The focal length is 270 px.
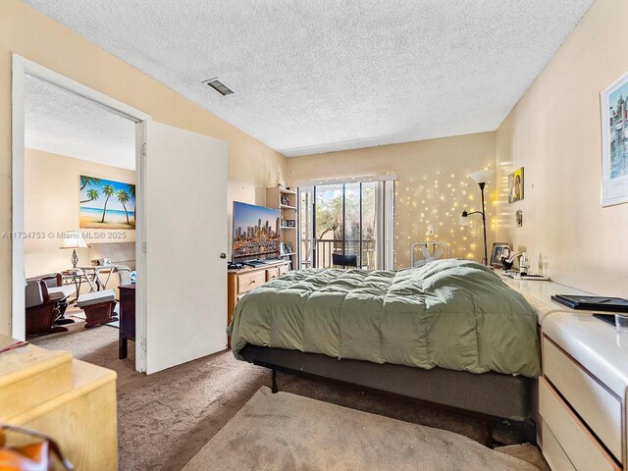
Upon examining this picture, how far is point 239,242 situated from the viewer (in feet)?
11.8

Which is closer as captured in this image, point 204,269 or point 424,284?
point 424,284

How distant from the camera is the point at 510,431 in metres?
1.62

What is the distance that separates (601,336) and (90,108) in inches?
172

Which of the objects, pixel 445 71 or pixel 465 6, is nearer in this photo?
pixel 465 6

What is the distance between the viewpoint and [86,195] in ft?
15.9

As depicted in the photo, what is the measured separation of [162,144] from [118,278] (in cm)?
394

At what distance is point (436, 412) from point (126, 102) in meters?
3.35

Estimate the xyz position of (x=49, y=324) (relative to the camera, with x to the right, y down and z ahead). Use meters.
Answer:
(-3.18, 1.07, 3.29)

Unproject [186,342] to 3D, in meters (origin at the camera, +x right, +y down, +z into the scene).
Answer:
(-1.21, 1.02, 2.60)

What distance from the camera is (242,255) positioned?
364 centimetres

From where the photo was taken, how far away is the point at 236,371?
237cm

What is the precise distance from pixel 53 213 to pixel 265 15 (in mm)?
4866

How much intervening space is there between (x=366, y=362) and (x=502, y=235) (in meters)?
2.78

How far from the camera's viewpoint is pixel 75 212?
471 centimetres

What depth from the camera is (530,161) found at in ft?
8.47

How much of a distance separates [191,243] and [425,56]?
262cm

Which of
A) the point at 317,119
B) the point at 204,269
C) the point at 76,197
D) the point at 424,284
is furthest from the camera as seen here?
the point at 76,197

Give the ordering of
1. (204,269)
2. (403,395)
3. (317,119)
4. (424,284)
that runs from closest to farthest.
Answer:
1. (403,395)
2. (424,284)
3. (204,269)
4. (317,119)

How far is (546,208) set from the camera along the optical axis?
7.45 feet

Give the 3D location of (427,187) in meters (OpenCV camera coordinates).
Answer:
(1.68, -0.71, 4.06)

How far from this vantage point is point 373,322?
1.69 metres
